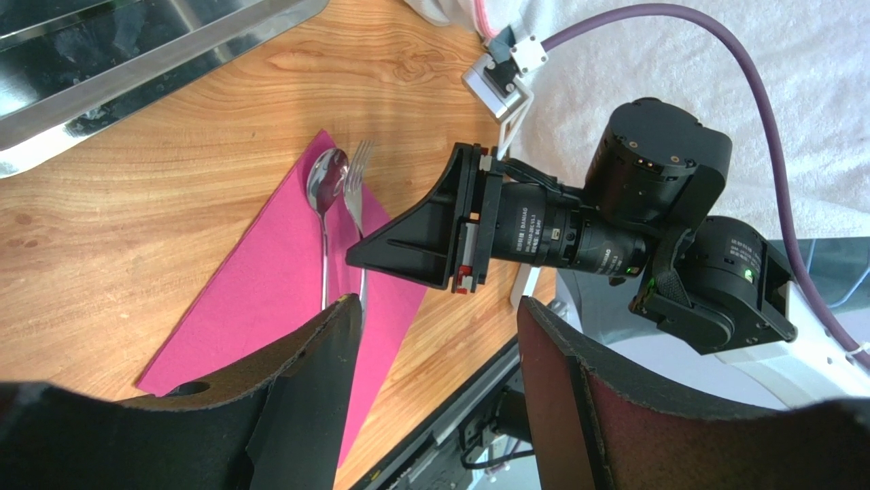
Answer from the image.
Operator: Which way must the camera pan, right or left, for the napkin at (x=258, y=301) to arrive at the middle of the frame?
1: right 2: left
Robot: 2
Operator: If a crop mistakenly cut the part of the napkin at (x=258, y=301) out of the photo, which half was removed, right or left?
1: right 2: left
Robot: 2
